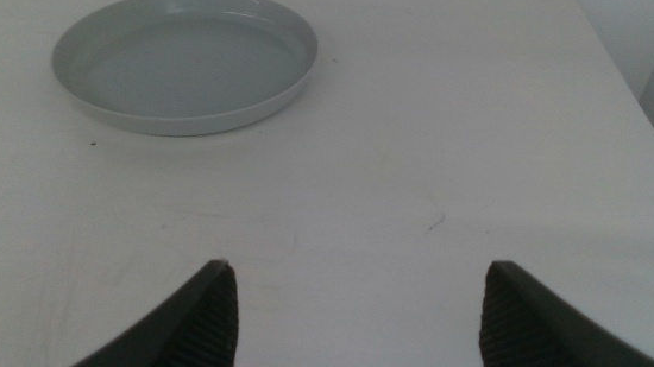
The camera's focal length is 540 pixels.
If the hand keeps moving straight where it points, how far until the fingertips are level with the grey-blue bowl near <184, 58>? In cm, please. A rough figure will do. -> 31 cm
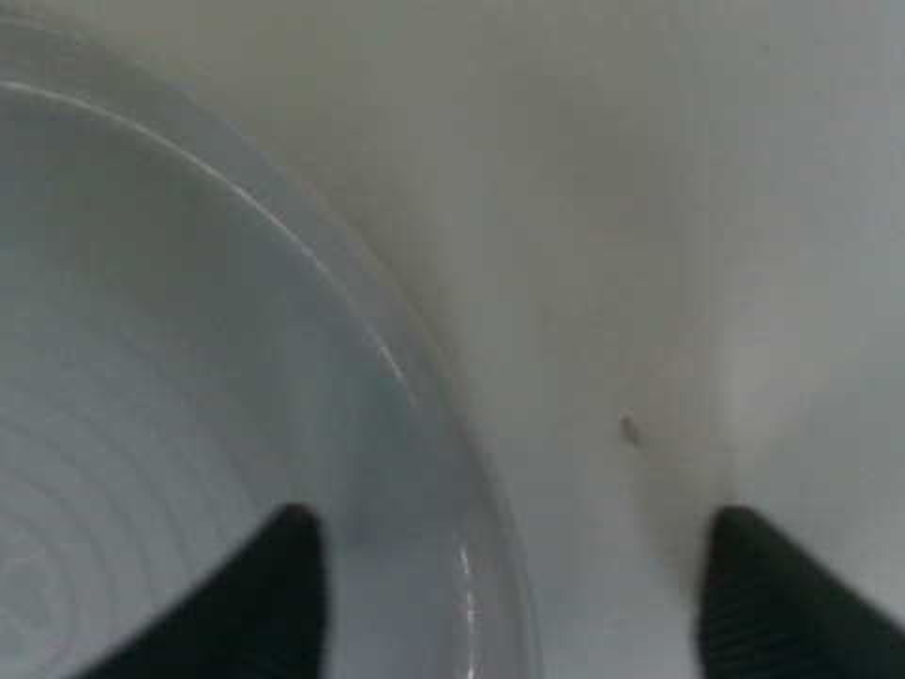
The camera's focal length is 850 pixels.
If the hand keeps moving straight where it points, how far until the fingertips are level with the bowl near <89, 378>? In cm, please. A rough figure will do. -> 3 cm
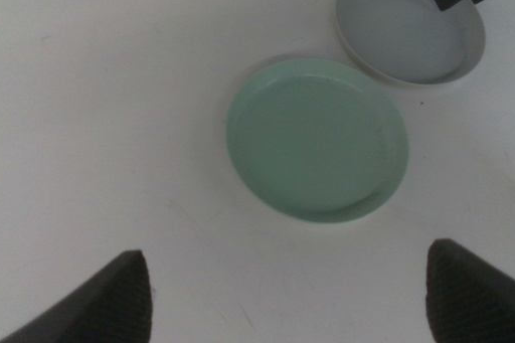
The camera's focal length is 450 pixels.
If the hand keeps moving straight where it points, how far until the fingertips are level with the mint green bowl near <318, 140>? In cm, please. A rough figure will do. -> 34 cm
